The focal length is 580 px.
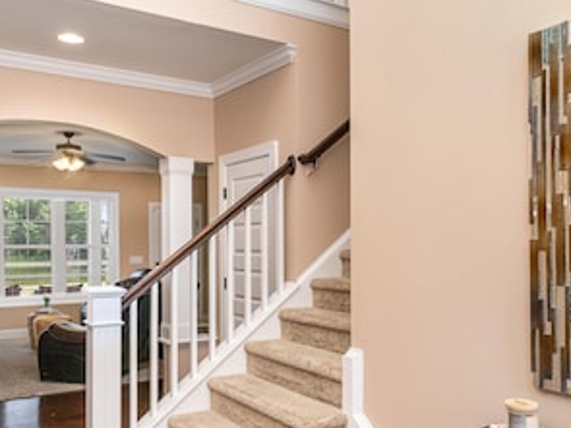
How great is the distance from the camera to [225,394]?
3.10 metres

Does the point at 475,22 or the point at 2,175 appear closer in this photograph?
the point at 475,22

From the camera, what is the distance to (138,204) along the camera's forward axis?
942 cm

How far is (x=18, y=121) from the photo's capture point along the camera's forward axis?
4.08 meters

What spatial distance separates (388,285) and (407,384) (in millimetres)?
419

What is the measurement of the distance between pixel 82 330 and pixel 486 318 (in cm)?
431

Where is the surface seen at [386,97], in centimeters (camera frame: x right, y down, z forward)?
(44, -50, 256)

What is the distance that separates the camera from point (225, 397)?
314 centimetres

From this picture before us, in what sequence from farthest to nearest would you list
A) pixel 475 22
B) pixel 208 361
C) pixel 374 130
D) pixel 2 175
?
pixel 2 175 → pixel 208 361 → pixel 374 130 → pixel 475 22

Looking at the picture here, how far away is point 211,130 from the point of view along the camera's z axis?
15.9ft

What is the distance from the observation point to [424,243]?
2307mm

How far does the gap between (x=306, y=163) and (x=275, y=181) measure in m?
0.27

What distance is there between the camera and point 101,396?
298 centimetres

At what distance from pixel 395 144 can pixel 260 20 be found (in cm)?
174

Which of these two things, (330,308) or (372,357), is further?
(330,308)

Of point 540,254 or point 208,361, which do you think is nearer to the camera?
point 540,254

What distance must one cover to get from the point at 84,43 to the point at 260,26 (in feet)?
3.76

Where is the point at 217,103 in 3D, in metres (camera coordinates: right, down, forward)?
(-0.55, -0.89, 4.82)

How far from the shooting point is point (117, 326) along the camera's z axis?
3.05 m

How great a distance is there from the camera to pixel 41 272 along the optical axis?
8.89m

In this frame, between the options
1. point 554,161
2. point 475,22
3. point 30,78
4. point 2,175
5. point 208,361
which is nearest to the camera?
point 554,161

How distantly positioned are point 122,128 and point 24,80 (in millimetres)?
726

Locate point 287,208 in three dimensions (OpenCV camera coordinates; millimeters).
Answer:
(13, -31, 3938)
